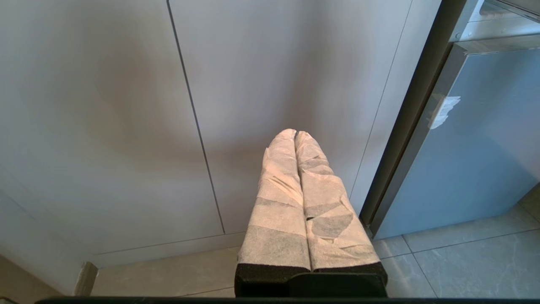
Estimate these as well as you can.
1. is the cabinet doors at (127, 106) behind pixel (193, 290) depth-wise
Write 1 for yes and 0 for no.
0
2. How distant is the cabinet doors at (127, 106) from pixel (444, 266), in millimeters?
1191 millimetres
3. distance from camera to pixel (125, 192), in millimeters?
717 millimetres
